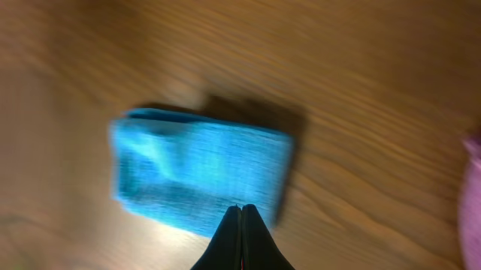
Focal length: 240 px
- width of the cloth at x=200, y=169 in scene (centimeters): 10.7
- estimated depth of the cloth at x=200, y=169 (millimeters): 219
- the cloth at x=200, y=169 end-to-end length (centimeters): 16.7
